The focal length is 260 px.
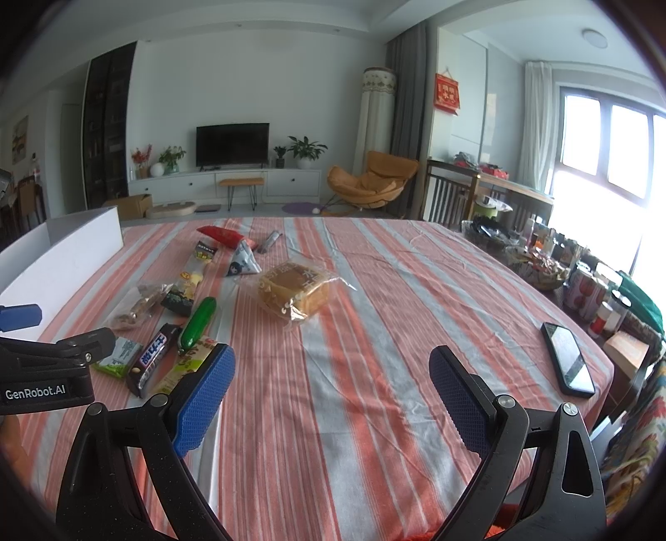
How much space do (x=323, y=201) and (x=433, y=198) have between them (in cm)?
122.7

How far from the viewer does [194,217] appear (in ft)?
7.45

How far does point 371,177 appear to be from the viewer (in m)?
2.31

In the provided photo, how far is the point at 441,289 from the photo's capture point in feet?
1.31

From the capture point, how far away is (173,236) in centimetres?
51.5

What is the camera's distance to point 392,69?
221.3 cm

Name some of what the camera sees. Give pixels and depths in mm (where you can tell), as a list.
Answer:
- bread (295,291): 284 mm
- black phone (568,357)

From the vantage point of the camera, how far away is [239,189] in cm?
258.0

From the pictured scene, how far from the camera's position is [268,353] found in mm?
254

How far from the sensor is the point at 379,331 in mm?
300

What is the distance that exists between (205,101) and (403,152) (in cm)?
232.1

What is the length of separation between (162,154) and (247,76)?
4.389 feet

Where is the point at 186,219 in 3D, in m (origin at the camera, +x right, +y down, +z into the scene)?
(-1.430, -0.575, 2.232)

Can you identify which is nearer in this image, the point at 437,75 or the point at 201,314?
the point at 201,314

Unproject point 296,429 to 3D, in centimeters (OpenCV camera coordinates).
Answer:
(-2.7, 12.4, 18.2)

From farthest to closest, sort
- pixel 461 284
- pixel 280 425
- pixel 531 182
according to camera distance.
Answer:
pixel 531 182, pixel 461 284, pixel 280 425

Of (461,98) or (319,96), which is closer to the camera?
(461,98)

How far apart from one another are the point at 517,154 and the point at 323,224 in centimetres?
339.2
